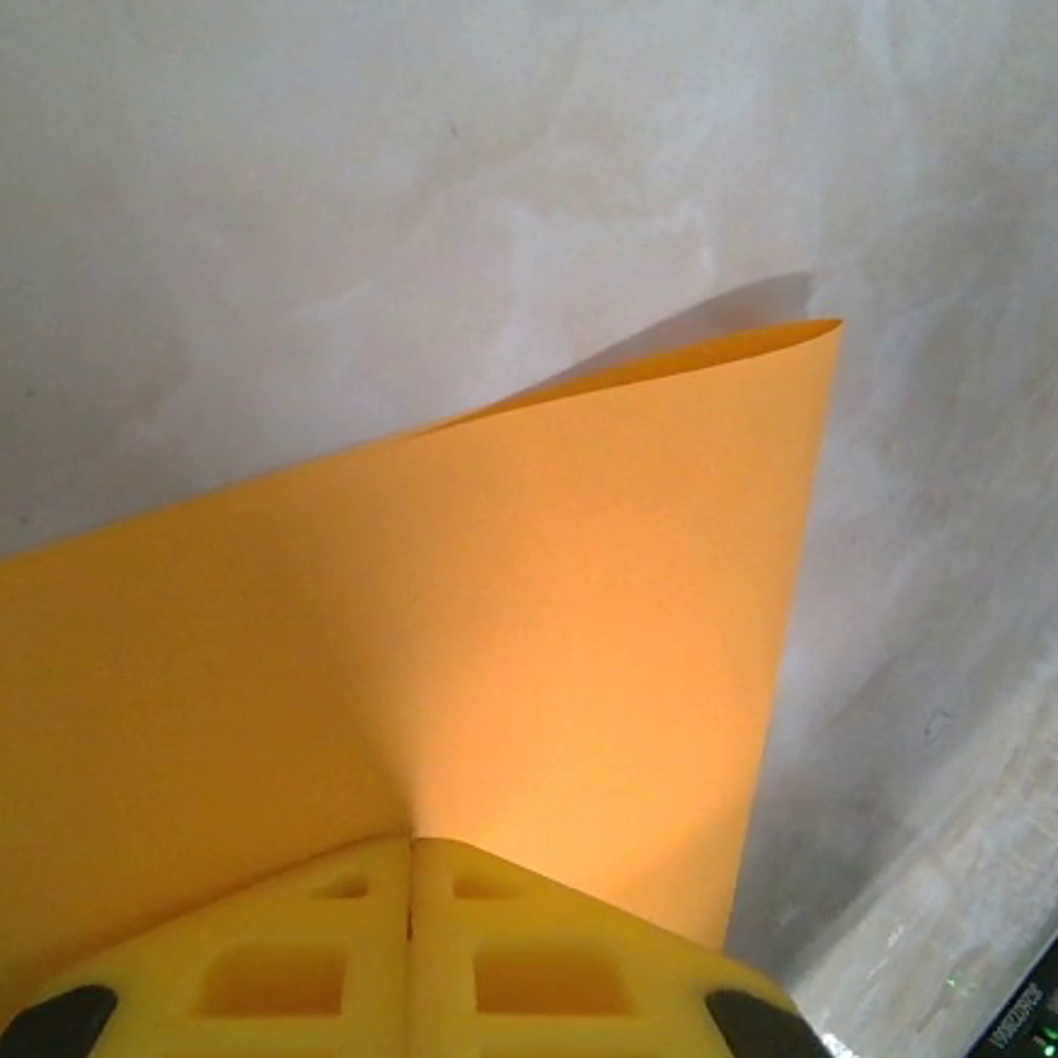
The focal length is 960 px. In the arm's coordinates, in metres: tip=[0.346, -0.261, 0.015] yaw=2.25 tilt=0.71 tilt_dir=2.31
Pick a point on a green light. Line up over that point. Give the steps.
Green light: pixel (1049, 1049)
Where the gripper would land: (401, 882)
Gap right in the image ≈ 0.337 m
Gap up in the image ≈ -0.282 m
Image right, in the arm's axes = (cos(yaw), sin(yaw)) = (cos(2.25), sin(2.25)) = (-0.628, 0.778)
Image up, in the arm's axes = (-sin(yaw), cos(yaw)) = (-0.778, -0.628)
Move = gap right × image right + gap up × image up = 0.337 × (-0.628, 0.778) + (-0.282) × (-0.778, -0.628) = (0.008, 0.439) m
Goal = tip + move = (0.346, -0.261) + (0.008, 0.439) = (0.354, 0.178) m
Length of the move = √(0.008² + 0.439²) = 0.439 m
Lined up before the move (within 0.02 m)? 0.439 ≥ 0.02, so no
